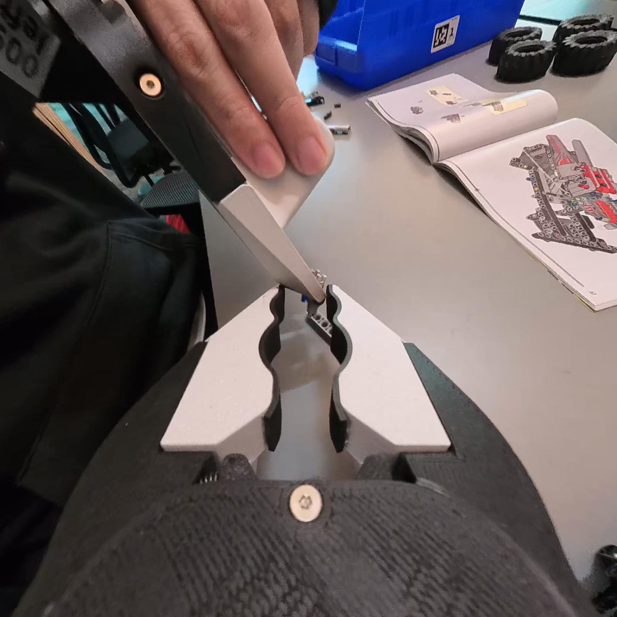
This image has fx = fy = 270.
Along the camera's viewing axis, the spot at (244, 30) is 9.1 centimeters out.
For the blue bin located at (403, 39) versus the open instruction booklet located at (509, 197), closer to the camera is the open instruction booklet.
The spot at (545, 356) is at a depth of 15.8 centimeters.
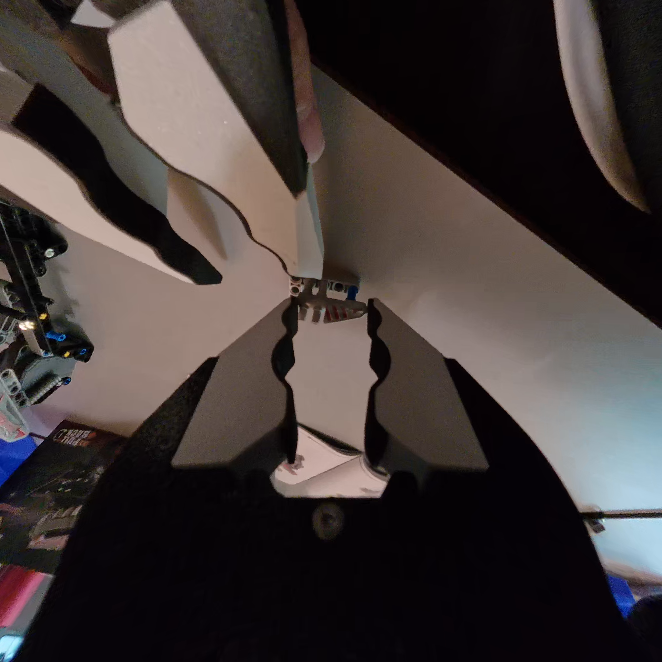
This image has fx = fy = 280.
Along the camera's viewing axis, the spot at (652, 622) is 16.3 centimeters out.
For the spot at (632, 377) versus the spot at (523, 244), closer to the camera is the spot at (523, 244).
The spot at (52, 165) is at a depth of 7.2 centimeters.
